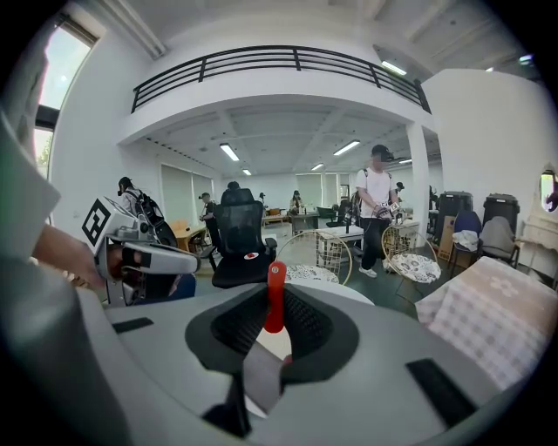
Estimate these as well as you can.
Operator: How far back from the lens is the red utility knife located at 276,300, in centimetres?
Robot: 9.8 centimetres from the camera.
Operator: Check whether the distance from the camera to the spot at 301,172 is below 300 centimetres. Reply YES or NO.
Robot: NO
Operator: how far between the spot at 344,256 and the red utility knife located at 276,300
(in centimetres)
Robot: Straight line: 220.0 centimetres.
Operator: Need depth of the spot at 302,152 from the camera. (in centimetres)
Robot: It's about 414.1 centimetres away.
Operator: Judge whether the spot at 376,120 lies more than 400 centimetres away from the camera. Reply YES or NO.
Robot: NO
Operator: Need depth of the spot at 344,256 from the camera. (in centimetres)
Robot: Somewhere near 194.6 centimetres.
